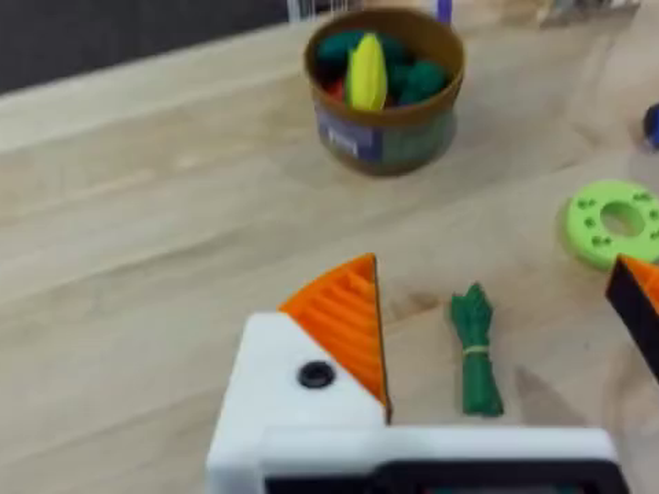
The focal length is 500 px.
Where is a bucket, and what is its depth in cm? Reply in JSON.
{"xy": [387, 142], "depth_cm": 43.8}
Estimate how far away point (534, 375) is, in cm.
38.9
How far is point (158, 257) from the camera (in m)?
0.454
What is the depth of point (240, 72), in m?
0.576
